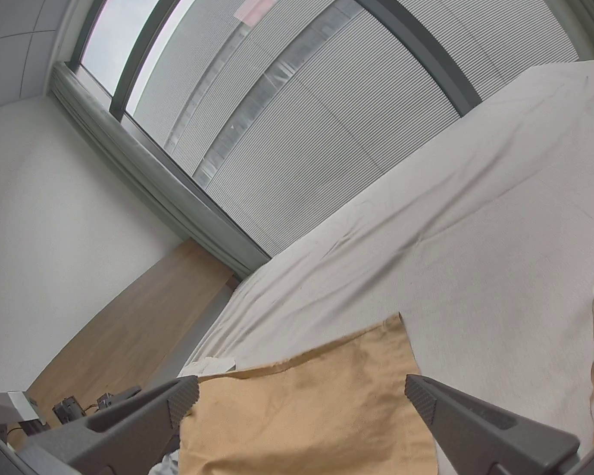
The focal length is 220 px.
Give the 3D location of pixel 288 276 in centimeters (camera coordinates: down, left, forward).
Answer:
(13.6, 3.1, 77.1)

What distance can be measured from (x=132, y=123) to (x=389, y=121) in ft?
5.526

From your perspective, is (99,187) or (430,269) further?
(99,187)

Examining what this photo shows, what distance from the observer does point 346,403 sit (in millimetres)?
189

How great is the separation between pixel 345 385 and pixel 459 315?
0.490 feet

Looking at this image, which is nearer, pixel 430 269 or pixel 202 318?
pixel 430 269

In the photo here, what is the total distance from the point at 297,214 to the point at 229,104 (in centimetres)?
73.0

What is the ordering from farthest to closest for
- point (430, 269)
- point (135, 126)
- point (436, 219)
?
point (135, 126) → point (436, 219) → point (430, 269)

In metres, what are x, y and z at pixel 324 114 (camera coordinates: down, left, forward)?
(-0.601, -0.129, 1.025)

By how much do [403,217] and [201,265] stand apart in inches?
49.17

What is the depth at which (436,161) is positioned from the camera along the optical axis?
567 millimetres

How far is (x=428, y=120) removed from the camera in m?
0.890

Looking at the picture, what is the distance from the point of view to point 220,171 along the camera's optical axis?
132.3 cm

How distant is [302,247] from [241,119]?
78.8cm

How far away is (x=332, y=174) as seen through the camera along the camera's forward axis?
3.722 feet

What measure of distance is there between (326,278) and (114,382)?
1.006m

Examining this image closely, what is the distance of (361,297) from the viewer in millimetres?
348

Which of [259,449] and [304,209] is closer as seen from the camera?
[259,449]

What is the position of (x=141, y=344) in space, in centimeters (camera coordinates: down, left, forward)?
(48.1, 74.3, 84.7)

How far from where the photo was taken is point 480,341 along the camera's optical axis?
0.149 m

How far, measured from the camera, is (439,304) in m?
0.220

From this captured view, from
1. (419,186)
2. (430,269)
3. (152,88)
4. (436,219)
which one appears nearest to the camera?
(430,269)

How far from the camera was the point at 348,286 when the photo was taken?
0.407 m
